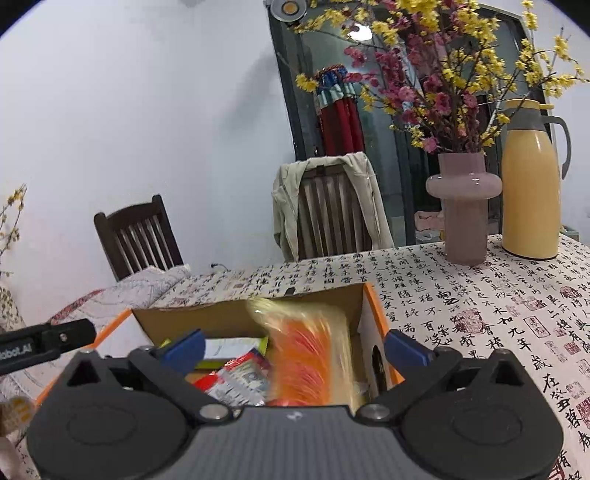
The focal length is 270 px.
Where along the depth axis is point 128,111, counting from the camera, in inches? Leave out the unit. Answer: 36.0
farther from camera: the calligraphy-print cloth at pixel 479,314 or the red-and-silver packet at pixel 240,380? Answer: calligraphy-print cloth
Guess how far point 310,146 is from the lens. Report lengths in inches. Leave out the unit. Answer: 71.8
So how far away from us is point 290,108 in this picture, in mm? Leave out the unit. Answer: 1717
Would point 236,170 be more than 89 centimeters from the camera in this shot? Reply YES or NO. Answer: YES
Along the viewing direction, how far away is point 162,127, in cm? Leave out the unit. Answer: 118.3
